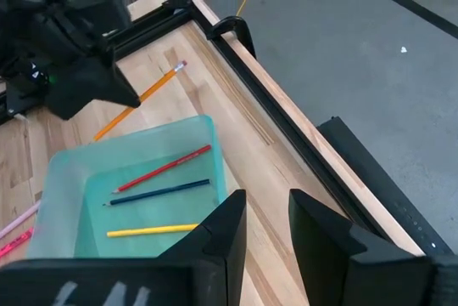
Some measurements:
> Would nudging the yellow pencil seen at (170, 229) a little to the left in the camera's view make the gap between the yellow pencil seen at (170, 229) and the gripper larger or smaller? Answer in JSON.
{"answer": "larger"}
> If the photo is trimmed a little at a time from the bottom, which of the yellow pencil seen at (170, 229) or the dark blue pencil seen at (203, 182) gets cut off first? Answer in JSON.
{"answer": "the yellow pencil"}
